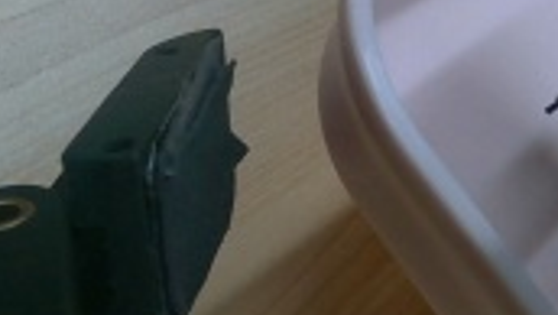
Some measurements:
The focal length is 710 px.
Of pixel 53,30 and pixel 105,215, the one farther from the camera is pixel 53,30.
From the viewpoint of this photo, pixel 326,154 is 18.7 centimetres away.
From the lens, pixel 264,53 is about 18.7 centimetres away.
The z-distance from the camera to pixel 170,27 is 17.9 centimetres.
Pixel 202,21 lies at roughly 18.3 centimetres from the camera.
